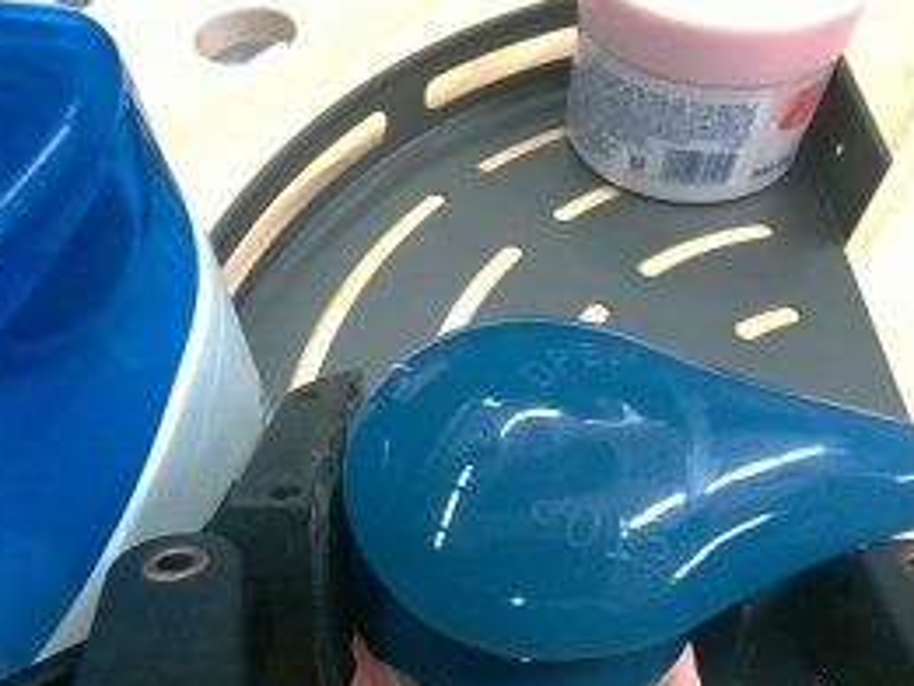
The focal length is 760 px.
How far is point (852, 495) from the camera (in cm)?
7.6
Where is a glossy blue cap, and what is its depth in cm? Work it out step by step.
Pixel: (593, 488)
Edges: (527, 323), (696, 625)
Span in pixels = sqrt((696 - 527)**2 + (625 - 323)**2) = 346 px
Physical span ~ 3.7 cm
Depth = focal length * physical span / span in pixels = 760 * 3.7 / 346 = 8.1 cm
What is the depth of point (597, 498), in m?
0.07
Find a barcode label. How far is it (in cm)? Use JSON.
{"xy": [691, 166], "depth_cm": 27.2}
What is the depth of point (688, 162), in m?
0.27
